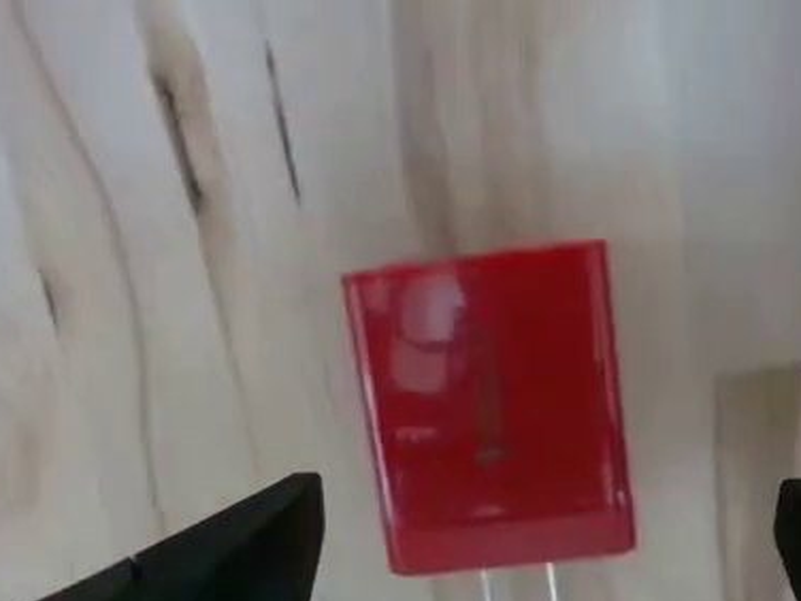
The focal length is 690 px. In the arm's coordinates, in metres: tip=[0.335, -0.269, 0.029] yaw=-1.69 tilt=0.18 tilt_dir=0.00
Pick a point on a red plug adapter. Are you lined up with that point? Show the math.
Red plug adapter: pixel (480, 329)
Where the gripper would land: (553, 488)
Offset right in the image: about -0.012 m
Offset up in the image: about 0.027 m
Image right, in the arm's axes = (cos(yaw), sin(yaw)) = (cos(-1.69), sin(-1.69)) = (-0.119, -0.993)
Image up, in the arm's axes = (-sin(yaw), cos(yaw)) = (0.993, -0.119)
Move = offset right * image right + offset up * image up = -0.012 * (-0.119, -0.993) + 0.027 * (0.993, -0.119) = (0.028, 0.009) m
Goal = tip + move = (0.335, -0.269) + (0.028, 0.009) = (0.363, -0.260) m
Length of the move = sqrt(0.028^2 + 0.009^2) = 0.029 m
Lined up (within 0.02 m)? 0.029 >= 0.02, so no
